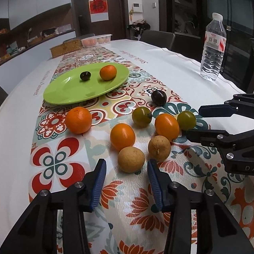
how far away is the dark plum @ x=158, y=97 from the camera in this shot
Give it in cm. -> It's about 19.2 centimeters away.
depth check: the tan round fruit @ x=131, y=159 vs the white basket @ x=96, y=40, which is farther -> The white basket, it's more distant.
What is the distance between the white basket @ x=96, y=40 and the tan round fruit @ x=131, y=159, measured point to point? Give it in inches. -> Close to 39.3 inches.
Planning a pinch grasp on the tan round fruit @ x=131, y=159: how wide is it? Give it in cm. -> Close to 2.8 centimeters.
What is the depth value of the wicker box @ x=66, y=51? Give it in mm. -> The camera is 730 millimeters from the wicker box @ x=66, y=51.
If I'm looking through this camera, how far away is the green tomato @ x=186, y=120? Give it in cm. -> The green tomato @ x=186, y=120 sits about 14.9 centimeters away.
